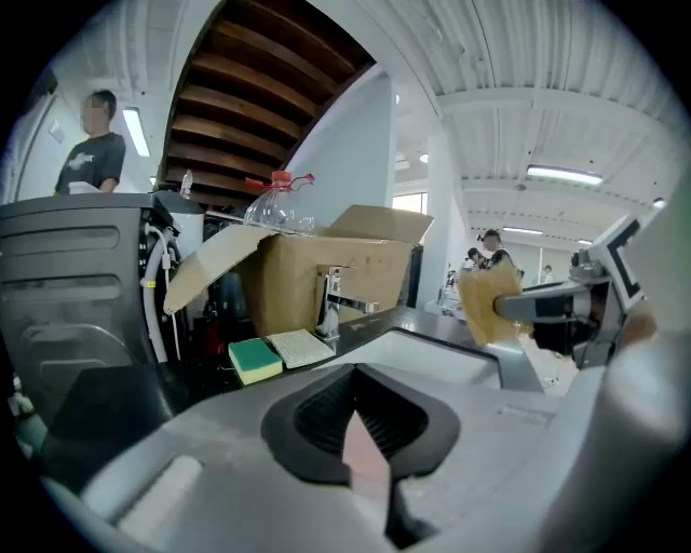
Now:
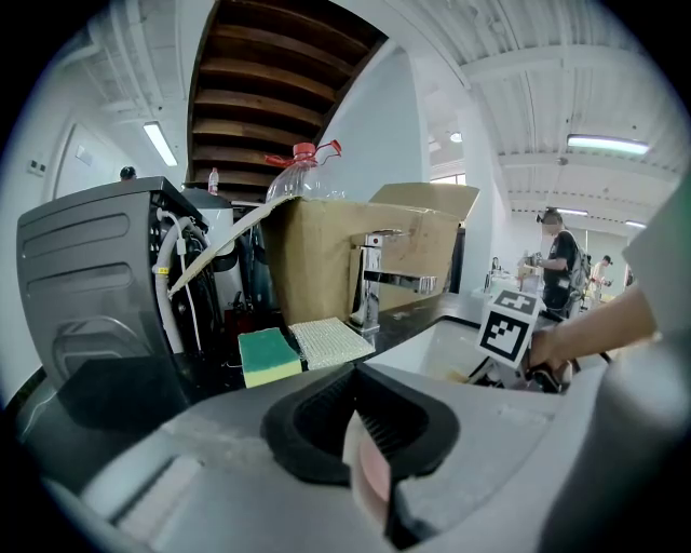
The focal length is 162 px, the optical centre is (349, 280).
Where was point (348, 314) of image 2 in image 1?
[314, 326]
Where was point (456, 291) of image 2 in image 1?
[412, 303]
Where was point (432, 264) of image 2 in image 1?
[383, 286]
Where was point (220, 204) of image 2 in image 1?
[192, 209]
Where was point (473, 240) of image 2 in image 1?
[430, 256]
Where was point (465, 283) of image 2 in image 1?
[422, 295]
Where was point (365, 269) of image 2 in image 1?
[328, 292]
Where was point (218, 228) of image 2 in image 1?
[188, 234]
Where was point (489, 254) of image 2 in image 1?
[444, 268]
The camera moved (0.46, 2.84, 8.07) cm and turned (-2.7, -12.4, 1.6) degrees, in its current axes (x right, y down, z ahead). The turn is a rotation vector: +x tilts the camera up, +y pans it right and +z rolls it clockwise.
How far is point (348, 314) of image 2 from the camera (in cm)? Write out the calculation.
Match in image 1: (314, 326)
Lens distortion: small
With the camera's turn undone = (314, 326) rotated by (2.7, 12.4, -1.6) degrees = (351, 317)
Disparity in x = 351 - 348 = 3 px, too small to triangulate
Depth by eye: about 31.5 cm
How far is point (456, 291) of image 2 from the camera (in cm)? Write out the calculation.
Match in image 1: (412, 303)
Lens distortion: too large to triangulate
Depth by eye: about 139.4 cm
